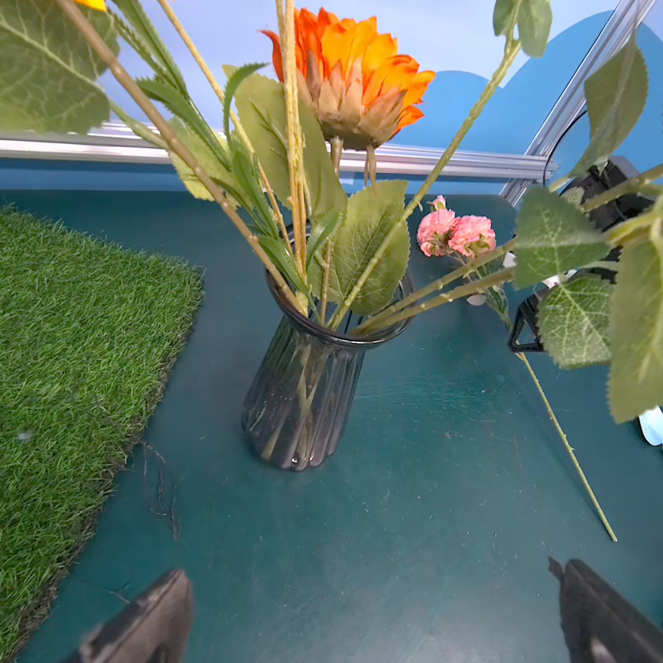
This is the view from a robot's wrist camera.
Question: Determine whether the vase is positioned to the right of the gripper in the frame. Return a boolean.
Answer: False

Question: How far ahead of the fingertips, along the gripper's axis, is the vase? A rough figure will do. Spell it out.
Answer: Seventeen centimetres

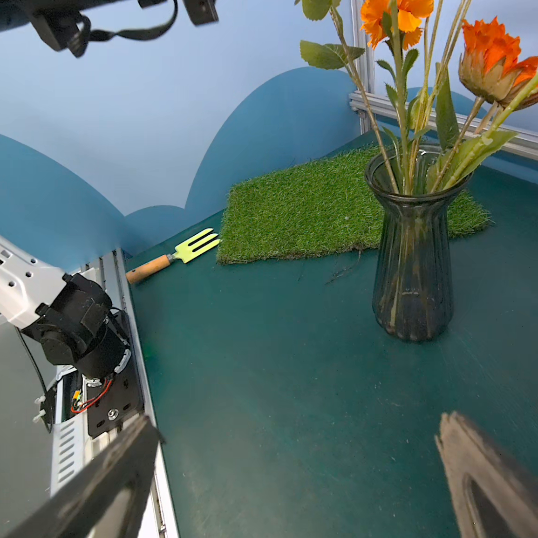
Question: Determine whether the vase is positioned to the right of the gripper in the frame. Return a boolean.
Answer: True

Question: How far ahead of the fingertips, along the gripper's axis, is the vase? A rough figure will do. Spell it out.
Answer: Twenty-five centimetres

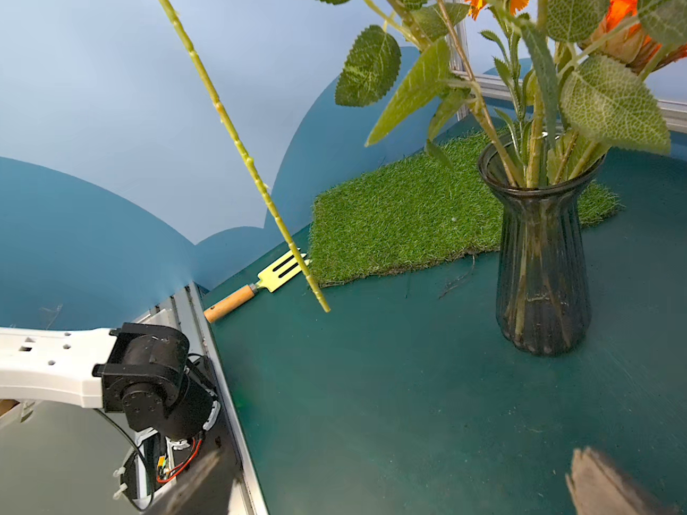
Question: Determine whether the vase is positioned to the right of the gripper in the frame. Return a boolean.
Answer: True

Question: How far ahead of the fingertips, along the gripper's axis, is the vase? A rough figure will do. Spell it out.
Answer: Twenty-six centimetres

